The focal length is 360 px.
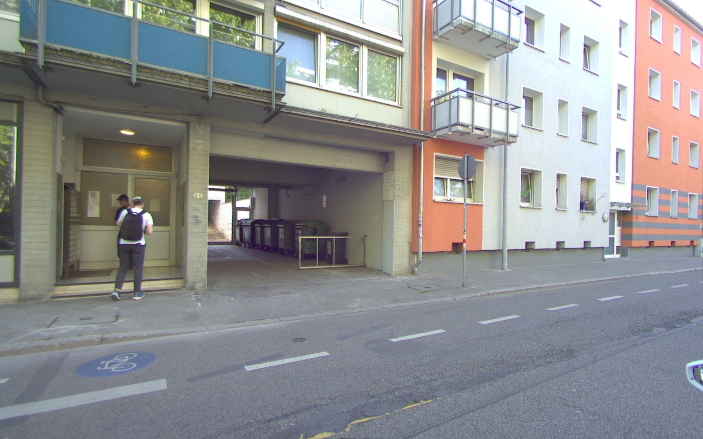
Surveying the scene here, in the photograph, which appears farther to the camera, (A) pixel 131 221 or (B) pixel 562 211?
(B) pixel 562 211

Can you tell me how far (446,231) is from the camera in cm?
1090

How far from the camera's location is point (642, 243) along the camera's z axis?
712 inches

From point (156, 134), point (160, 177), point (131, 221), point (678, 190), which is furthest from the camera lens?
point (678, 190)

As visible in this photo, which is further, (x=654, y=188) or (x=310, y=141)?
(x=654, y=188)

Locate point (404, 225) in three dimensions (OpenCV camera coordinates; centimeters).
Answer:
(144, 8, 1028)

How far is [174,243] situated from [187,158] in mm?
3094

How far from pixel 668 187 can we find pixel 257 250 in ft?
69.7

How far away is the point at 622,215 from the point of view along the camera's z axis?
55.7ft

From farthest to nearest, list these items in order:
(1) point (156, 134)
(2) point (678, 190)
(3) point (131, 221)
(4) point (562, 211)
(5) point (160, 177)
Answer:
(2) point (678, 190) → (4) point (562, 211) → (5) point (160, 177) → (1) point (156, 134) → (3) point (131, 221)

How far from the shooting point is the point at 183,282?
290 inches

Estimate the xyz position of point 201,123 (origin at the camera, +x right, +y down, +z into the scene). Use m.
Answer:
(-3.19, -1.98, 7.55)

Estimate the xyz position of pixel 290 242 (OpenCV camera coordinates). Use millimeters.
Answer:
(-2563, 803, 14601)

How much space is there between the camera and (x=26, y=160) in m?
6.12

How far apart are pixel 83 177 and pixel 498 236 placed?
11.9 meters

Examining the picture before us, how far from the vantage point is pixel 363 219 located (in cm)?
1167

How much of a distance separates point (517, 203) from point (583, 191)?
486 centimetres

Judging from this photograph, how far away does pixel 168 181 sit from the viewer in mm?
9429

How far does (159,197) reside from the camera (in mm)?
9298

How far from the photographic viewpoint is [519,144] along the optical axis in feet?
41.3

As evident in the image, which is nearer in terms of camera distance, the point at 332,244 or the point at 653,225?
the point at 332,244

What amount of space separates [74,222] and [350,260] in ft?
25.0

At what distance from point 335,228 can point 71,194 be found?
285 inches
